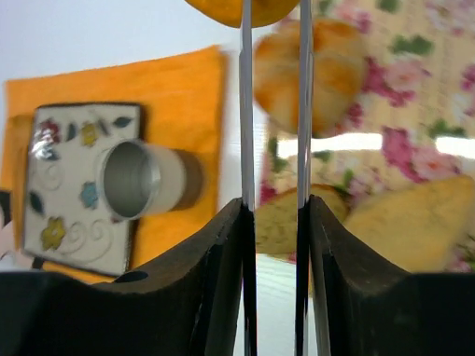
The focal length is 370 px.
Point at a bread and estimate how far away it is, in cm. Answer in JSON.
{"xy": [340, 61], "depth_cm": 30.6}
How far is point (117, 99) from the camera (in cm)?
46.9
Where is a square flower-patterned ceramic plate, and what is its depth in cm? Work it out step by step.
Pixel: (70, 229)
Edges: (73, 267), (87, 104)
Size in pixels = √((87 - 73)² + (267 - 104)²) = 164 px
Actual size ≈ 21.2 cm
Distance = focal length · actual size / size in pixels = 370 · 21.2 / 164 = 47.8 cm
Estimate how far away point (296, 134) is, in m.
0.36
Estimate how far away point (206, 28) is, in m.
0.42
